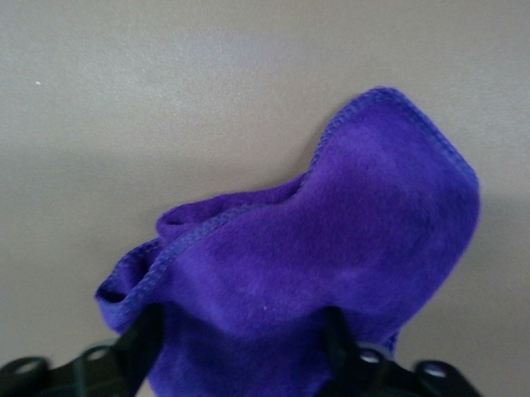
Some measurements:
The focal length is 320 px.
Figure out whether the soft cloth @ (365,233) lies left or right of the hand.
[a] left
[b] right

b

In the tool frame, where vertically is the soft cloth @ (365,233) compared with the gripper's line of pointing?
[a] 1.9 in up
[b] 1.9 in down

a

